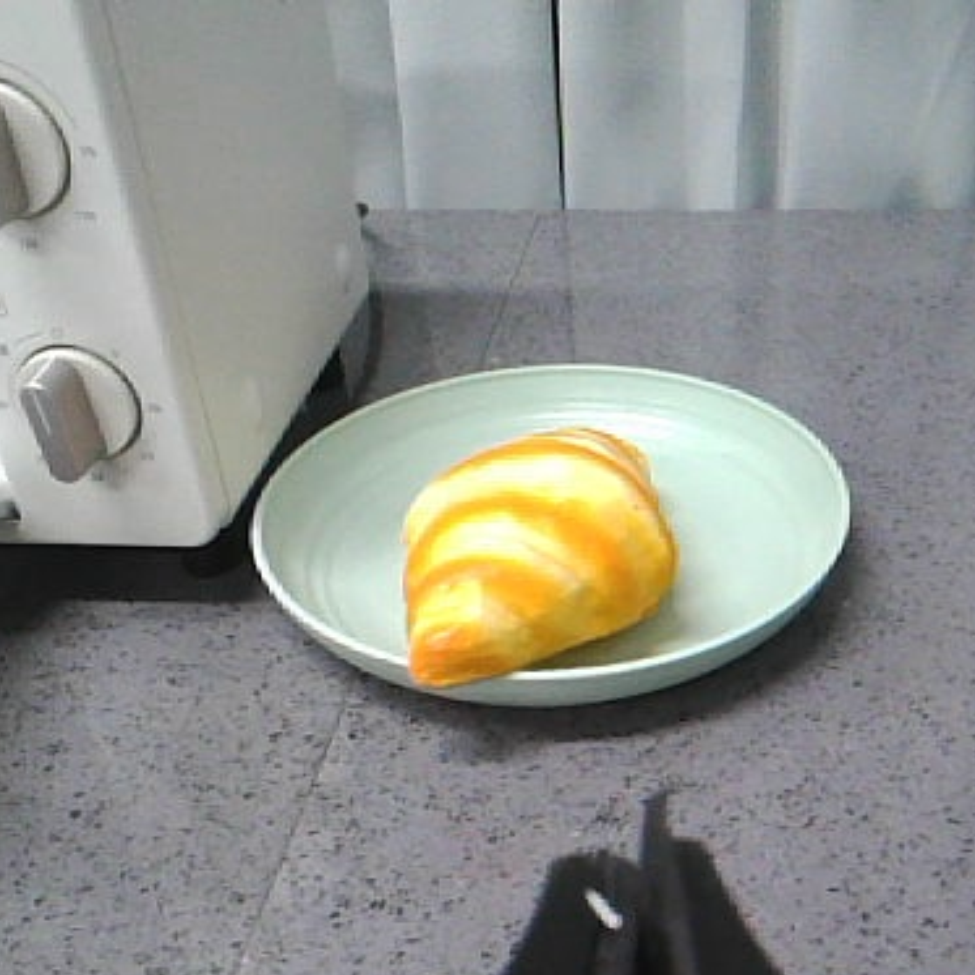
Question: the bread how wide
I need it in mm. No need to be exact. Just the number.
Answer: 78

Question: i need the depth for the bread
I need it in mm. No need to be exact. Just the number.
Answer: 354

Question: What's the depth of the plate in this frame, in mm? No need to be exact. Just the number.
Answer: 457

